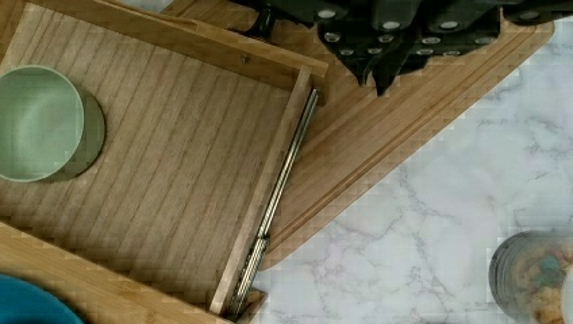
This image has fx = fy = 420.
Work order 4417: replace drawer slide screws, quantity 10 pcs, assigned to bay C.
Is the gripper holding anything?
No, the gripper does not appear to be holding anything.
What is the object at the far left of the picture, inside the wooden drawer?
A pale green bowl
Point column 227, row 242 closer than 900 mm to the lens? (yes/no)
yes
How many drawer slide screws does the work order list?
10 pcs
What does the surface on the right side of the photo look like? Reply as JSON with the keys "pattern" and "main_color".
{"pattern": "marble", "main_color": "white"}
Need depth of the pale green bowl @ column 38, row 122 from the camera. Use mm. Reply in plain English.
The camera depth at the pale green bowl @ column 38, row 122 is 447 mm.
